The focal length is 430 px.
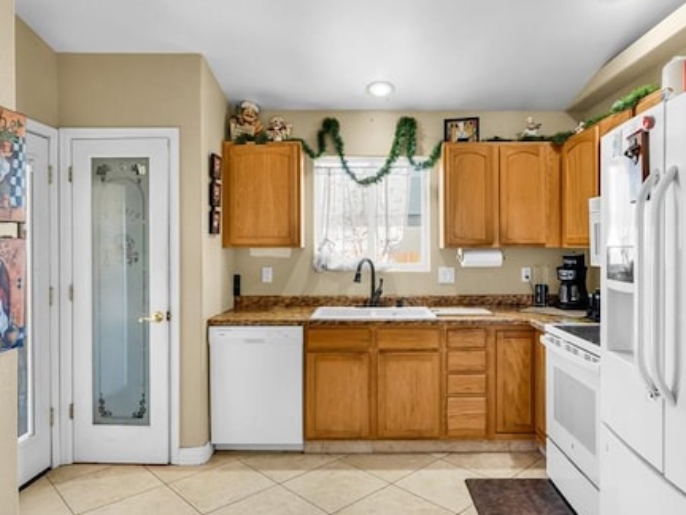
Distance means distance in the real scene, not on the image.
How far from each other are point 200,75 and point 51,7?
833 millimetres

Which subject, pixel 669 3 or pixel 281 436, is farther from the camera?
pixel 281 436

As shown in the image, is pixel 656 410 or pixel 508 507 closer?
pixel 656 410

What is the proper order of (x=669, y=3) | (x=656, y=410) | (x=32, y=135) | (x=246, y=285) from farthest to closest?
(x=246, y=285) > (x=32, y=135) > (x=669, y=3) > (x=656, y=410)

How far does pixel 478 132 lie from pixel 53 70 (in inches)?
122

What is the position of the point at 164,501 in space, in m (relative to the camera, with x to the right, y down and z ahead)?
(-1.00, 1.38, 2.56)

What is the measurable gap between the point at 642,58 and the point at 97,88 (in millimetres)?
3493

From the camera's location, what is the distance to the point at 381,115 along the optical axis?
361 centimetres

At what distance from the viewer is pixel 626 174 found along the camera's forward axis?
1397mm

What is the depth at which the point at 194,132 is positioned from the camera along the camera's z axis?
9.65ft

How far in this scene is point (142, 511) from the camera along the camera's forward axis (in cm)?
248

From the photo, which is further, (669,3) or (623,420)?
(669,3)

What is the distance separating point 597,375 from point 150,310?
271 cm

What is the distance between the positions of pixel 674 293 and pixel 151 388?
2972 mm

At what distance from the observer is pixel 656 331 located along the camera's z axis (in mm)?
1128

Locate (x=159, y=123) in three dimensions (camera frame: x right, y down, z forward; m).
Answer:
(-1.21, -0.90, 2.95)

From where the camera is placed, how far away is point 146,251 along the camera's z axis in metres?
2.99

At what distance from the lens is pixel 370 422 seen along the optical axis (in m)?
3.02

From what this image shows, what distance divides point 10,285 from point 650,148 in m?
1.91

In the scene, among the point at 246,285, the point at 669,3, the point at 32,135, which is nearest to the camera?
the point at 669,3

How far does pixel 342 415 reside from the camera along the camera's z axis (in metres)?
3.04

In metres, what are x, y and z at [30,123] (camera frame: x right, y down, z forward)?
(-1.87, -0.82, 2.74)

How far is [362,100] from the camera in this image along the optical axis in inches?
136
